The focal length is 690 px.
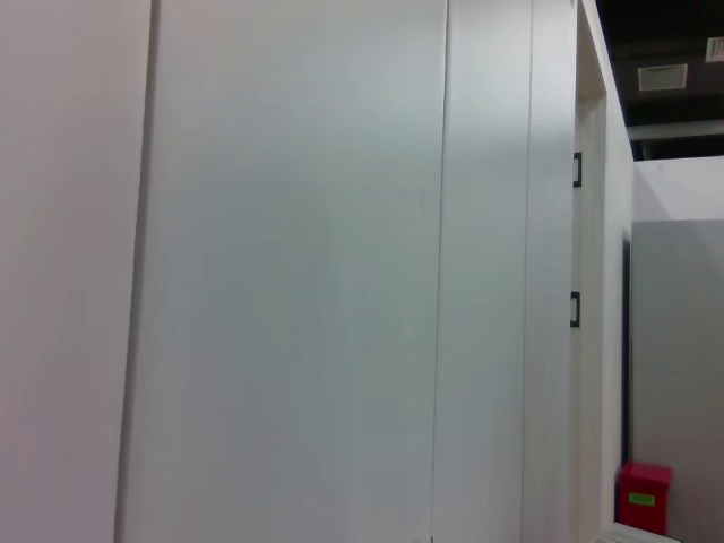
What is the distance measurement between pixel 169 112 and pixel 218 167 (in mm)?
39

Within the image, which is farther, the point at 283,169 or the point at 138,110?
the point at 283,169

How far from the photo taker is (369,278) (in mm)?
479

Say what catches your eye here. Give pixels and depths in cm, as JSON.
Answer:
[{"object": "small red box", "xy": [644, 496], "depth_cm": 222.0}]

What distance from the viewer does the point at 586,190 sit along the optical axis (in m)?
2.01

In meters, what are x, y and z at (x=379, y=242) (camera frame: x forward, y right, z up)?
(0.495, 0.018, 0.023)

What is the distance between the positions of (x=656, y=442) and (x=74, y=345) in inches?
94.99

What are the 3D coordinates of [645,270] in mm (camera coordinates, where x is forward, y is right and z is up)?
(2475, 1036, 13)

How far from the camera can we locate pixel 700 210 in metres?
2.64

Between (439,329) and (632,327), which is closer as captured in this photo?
(439,329)

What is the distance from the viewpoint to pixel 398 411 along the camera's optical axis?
1.729ft

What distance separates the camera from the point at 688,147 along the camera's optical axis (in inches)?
219.25

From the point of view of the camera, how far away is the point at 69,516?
25.1 centimetres

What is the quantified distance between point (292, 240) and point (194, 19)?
127 millimetres

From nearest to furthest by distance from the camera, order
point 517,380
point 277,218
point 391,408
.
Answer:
point 277,218
point 391,408
point 517,380

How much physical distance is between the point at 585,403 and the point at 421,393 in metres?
1.42

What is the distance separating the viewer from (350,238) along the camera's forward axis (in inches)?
17.81

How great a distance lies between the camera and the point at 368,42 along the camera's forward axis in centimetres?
47.7
